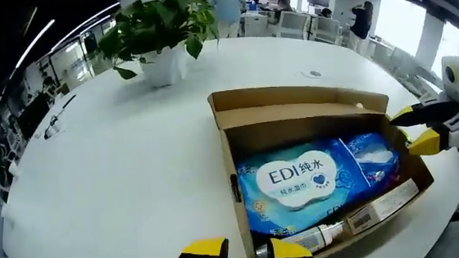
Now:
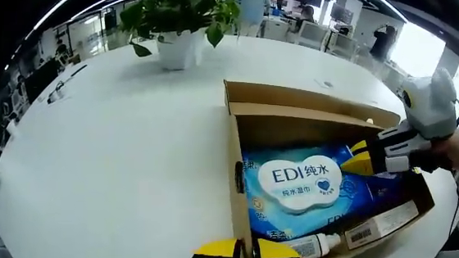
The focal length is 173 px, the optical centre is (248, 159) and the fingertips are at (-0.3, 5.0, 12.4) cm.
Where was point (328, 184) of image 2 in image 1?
[324, 177]
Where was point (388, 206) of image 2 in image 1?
[386, 190]
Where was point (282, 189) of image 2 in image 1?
[280, 189]
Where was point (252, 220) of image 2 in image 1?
[253, 223]
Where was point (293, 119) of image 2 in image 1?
[281, 121]
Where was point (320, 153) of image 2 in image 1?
[312, 148]
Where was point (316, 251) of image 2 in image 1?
[320, 242]
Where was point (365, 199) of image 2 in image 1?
[362, 186]
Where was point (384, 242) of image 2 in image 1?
[386, 224]
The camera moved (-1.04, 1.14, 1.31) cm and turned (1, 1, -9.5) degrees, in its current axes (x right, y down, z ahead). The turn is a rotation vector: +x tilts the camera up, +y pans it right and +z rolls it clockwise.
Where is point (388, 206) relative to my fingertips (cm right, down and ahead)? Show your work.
Same point in image 1: (386, 190)
Lens distortion: too large to triangulate
Depth by eye ≈ 18.4 cm
Right of the camera ≈ 20.6 cm
Down from the camera ≈ 7.0 cm
Offset = (right, down, depth) − fingertips = (20.6, 7.0, 18.4) − (-0.3, 5.0, 12.4) = (20.9, 2.0, 6.0) cm
Would the fingertips close on that exact spot? no
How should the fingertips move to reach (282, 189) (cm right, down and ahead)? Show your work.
Same point in image 1: (280, 189)
Lens distortion: small
With the camera's turn undone = (280, 189) rotated by (-1, -1, 9.5) degrees = (271, 197)
Parallax in x = 271 − 282 = -11 px
Pixels from centre = 271 − 248 = 23 px
Depth = (focal length × move right − pixels from centre × move ahead) ÷ parallax = (173 × (-1.04) − 23 × 1.31) ÷ (-11) = (-179.92 − 30.13) ÷ (-11) = -210.05 ÷ (-11) = 19.1 cm
Right of the camera ≈ 3.9 cm
Down from the camera ≈ 3.4 cm
Offset = (right, down, depth) − fingertips = (3.9, 3.4, 19.1) − (-0.3, 5.0, 12.4) = (4.2, -1.6, 6.7) cm
Would the fingertips close on that exact spot? no
